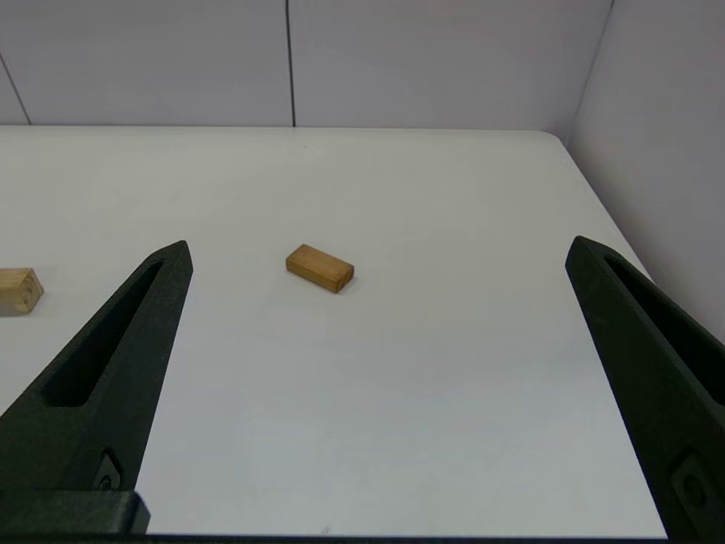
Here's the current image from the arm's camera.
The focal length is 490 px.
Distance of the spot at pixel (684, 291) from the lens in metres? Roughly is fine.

Around 0.47 m.

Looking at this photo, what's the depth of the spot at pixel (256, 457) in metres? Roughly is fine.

The depth is 0.31 m.

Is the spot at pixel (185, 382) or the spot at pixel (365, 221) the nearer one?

Closer: the spot at pixel (185, 382)

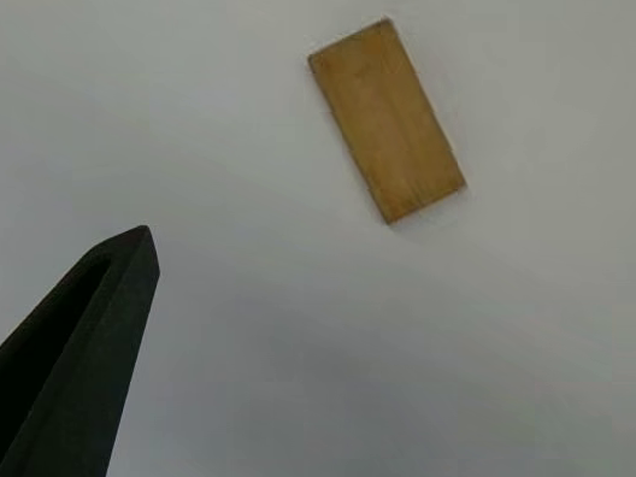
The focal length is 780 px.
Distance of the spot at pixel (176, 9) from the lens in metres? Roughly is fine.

Around 0.29 m.

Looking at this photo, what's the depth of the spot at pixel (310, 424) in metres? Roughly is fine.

The depth is 0.29 m.

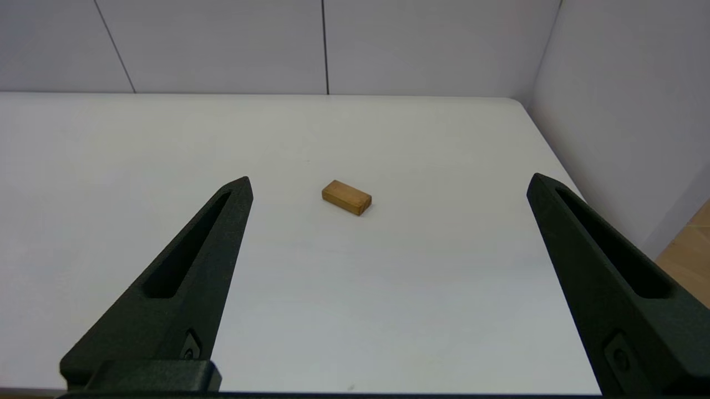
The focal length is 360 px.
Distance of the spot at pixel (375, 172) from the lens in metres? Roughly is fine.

Around 0.51 m.

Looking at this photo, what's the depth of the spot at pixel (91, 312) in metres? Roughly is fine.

The depth is 0.34 m.

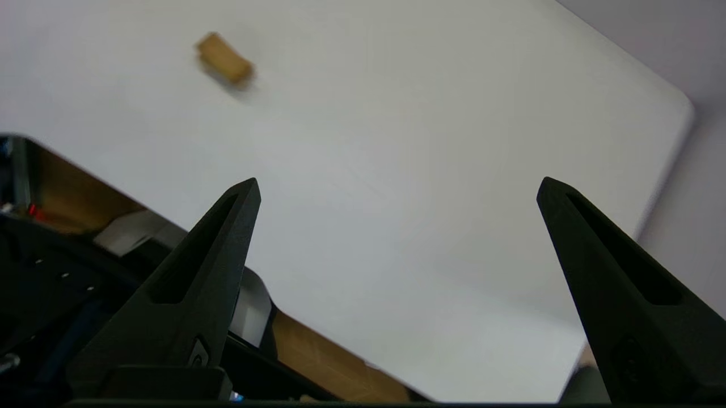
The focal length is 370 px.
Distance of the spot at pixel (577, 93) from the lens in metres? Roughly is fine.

Around 0.58 m.

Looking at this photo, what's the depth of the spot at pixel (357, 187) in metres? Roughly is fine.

The depth is 0.50 m.

